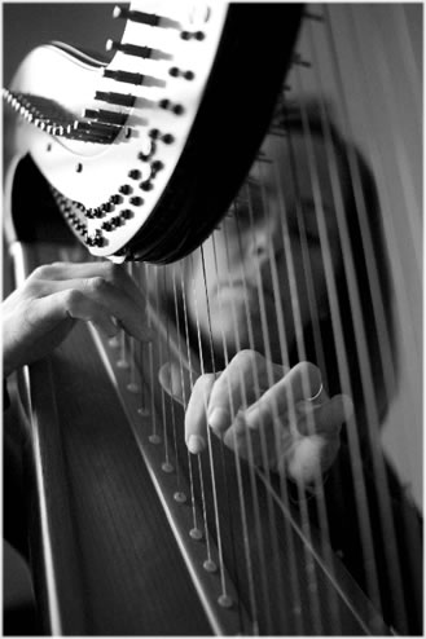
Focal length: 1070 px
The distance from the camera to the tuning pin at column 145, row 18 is 93 centimetres.
